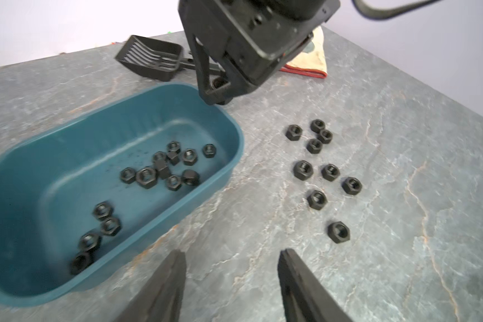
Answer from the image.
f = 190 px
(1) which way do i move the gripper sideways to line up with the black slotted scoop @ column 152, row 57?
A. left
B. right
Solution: A.
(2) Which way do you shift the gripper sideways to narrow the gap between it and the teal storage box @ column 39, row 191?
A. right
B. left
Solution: B.
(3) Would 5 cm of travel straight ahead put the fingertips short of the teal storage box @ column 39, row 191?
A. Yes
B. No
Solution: A.
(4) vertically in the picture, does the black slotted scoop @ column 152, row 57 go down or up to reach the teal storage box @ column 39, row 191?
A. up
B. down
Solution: B.
